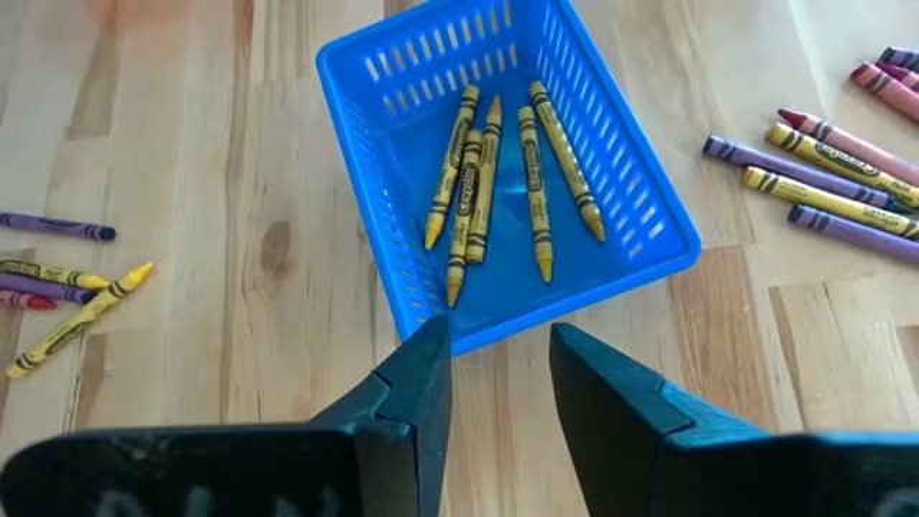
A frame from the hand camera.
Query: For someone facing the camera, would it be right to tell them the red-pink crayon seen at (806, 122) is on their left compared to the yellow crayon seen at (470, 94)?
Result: yes
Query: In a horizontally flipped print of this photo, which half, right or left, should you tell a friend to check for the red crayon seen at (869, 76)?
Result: left
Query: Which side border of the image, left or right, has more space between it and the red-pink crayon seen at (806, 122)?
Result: left
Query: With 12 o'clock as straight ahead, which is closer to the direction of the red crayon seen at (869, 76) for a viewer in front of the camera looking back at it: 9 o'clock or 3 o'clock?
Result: 9 o'clock
